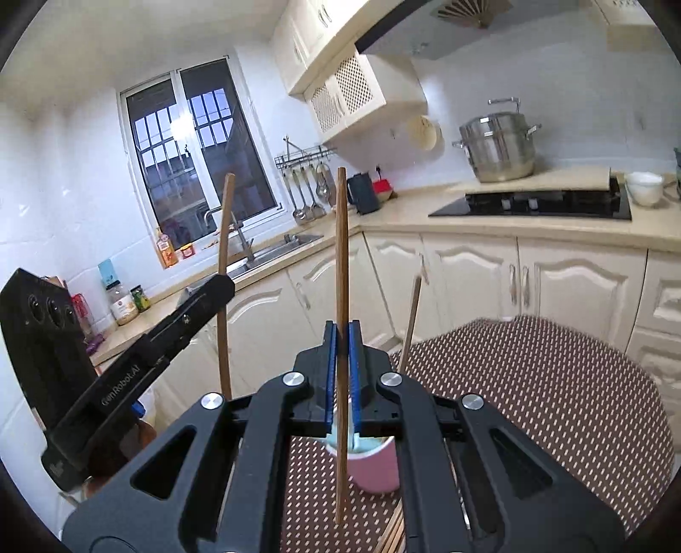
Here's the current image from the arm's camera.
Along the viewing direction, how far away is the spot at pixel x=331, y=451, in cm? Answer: It's about 19.9 cm away.
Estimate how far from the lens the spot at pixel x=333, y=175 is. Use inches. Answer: It's roughly 70.7 in from the lens.
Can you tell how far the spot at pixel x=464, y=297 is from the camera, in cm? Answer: 89.5 cm from the camera.
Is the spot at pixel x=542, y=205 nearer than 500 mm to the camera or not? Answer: no
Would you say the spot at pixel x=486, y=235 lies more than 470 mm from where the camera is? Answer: yes
